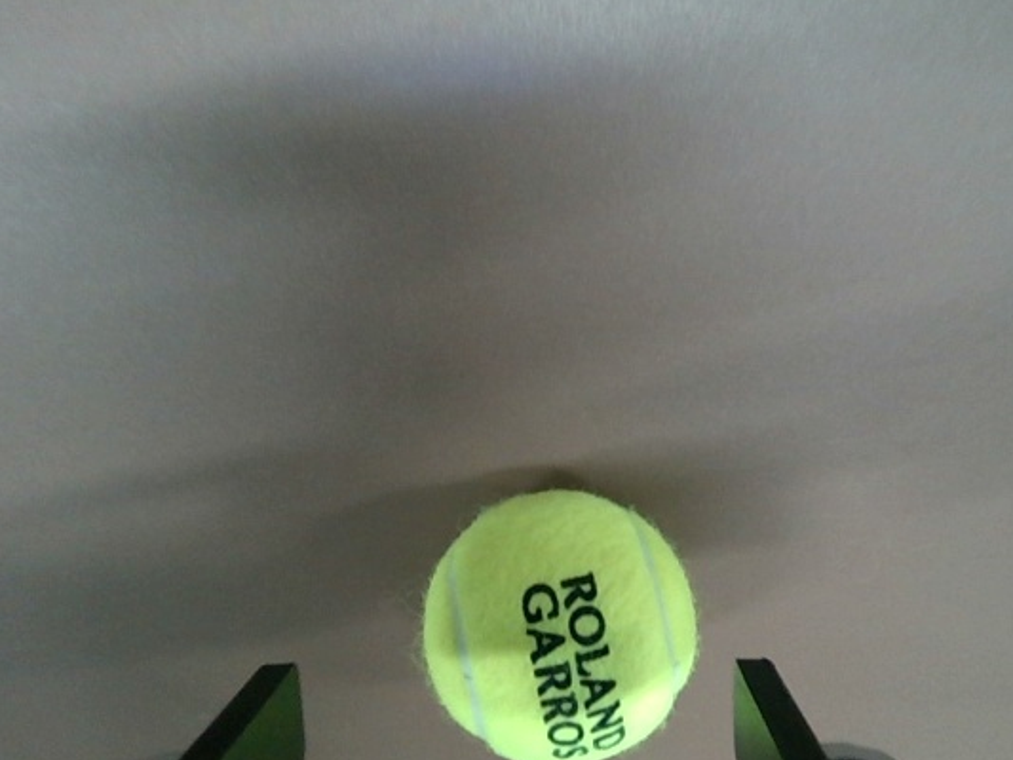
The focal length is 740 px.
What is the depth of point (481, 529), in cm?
18.1
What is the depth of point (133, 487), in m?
0.20
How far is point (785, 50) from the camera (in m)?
0.16
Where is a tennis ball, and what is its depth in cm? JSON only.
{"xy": [559, 620], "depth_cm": 16.2}
